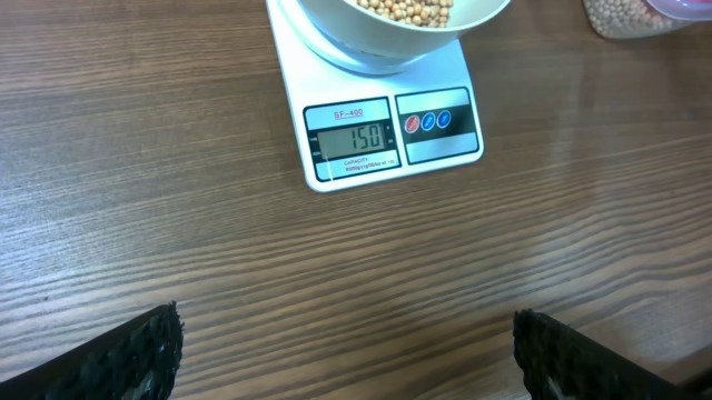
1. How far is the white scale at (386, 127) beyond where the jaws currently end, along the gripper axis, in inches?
7.9
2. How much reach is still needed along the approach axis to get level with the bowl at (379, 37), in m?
0.160
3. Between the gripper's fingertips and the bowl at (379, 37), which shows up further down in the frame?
the gripper's fingertips
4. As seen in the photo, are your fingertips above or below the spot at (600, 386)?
above
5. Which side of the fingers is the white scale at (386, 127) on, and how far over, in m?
right 0.022
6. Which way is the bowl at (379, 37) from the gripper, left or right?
right
